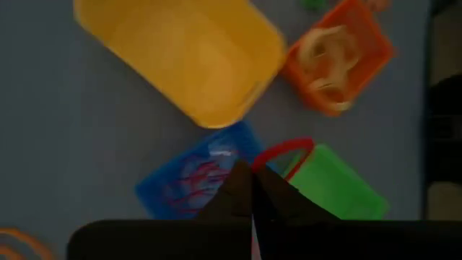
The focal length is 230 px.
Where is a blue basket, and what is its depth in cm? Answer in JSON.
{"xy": [166, 198], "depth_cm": 32.0}
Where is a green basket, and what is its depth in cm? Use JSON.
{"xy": [326, 180], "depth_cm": 38.3}
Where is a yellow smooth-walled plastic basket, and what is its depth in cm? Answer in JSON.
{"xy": [203, 46], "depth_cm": 34.0}
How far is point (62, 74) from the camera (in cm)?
29.9
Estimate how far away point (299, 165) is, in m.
0.352
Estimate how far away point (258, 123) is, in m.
0.362
